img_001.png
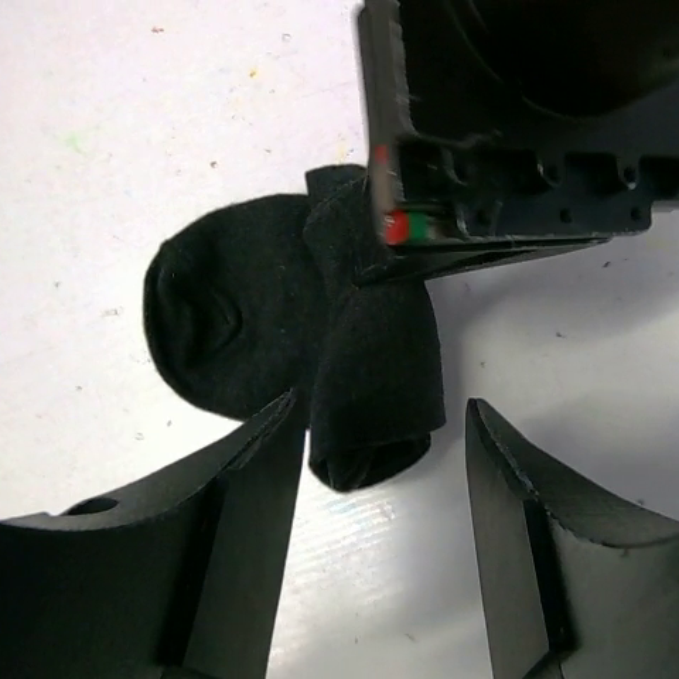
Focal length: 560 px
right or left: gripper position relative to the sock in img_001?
Right.
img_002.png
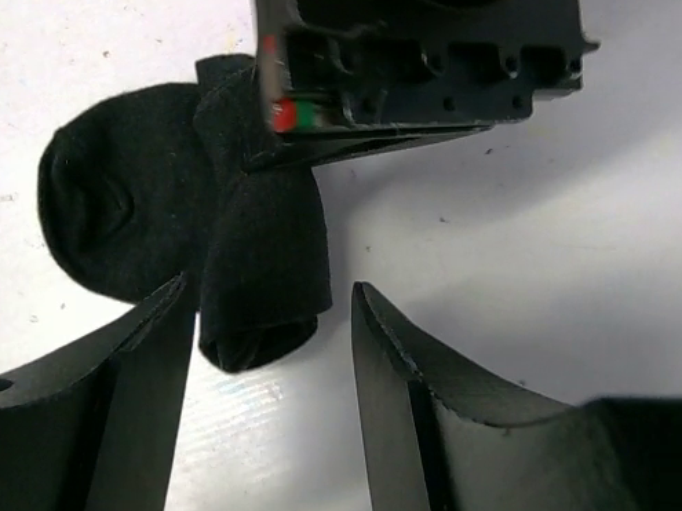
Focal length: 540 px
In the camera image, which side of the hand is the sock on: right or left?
Left.
